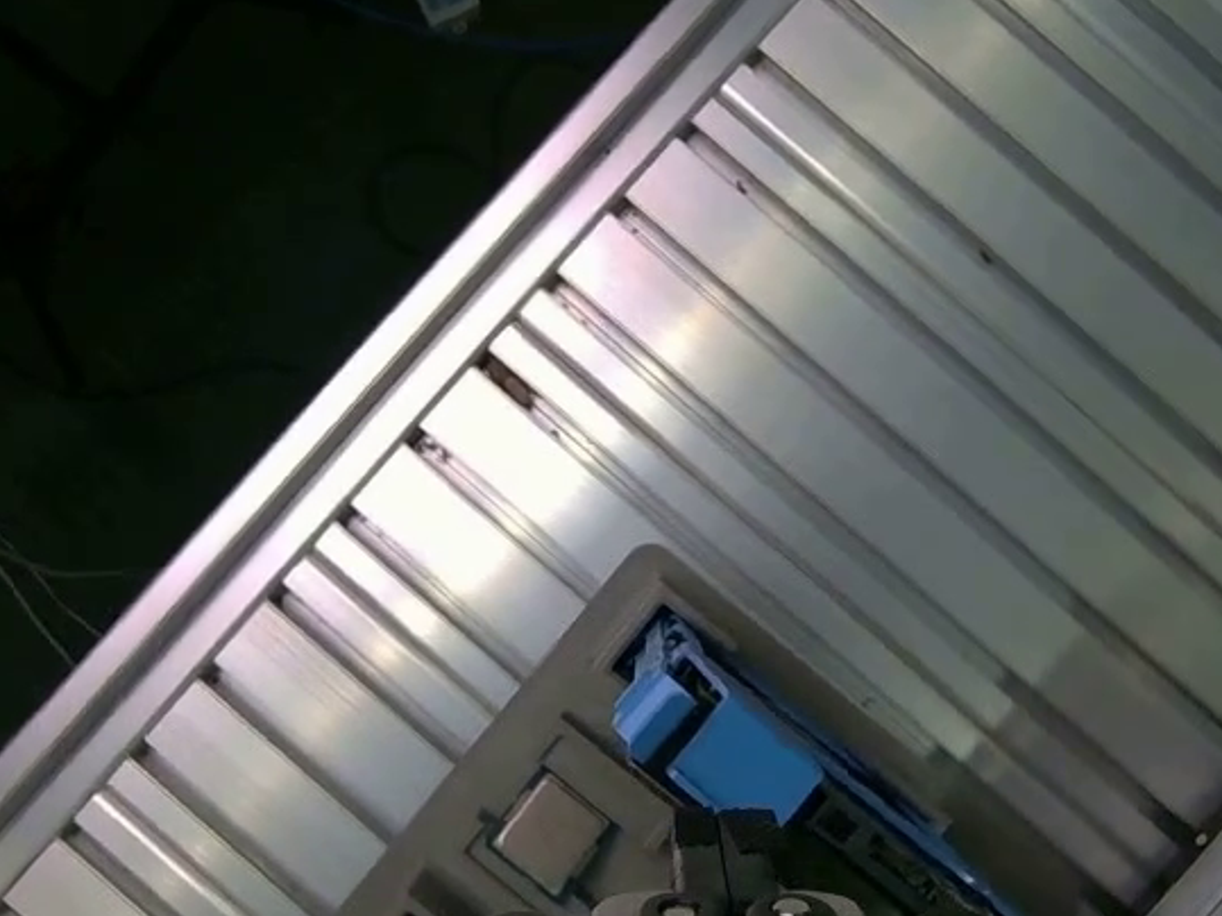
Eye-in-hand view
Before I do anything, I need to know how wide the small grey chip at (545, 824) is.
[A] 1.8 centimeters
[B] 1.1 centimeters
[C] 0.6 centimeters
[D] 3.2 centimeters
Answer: D
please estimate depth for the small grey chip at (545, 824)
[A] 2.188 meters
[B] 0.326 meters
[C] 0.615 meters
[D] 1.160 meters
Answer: B
